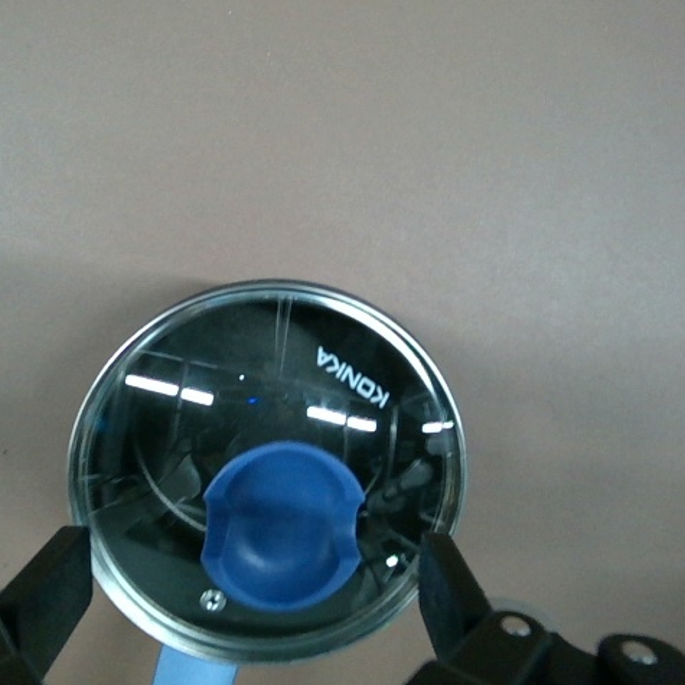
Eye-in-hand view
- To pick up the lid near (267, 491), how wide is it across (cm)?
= 16.3
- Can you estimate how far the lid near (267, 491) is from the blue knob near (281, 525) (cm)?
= 1.3
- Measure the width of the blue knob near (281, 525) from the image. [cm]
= 4.8
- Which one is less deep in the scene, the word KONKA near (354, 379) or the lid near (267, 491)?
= lid
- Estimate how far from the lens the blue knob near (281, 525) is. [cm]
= 18.4
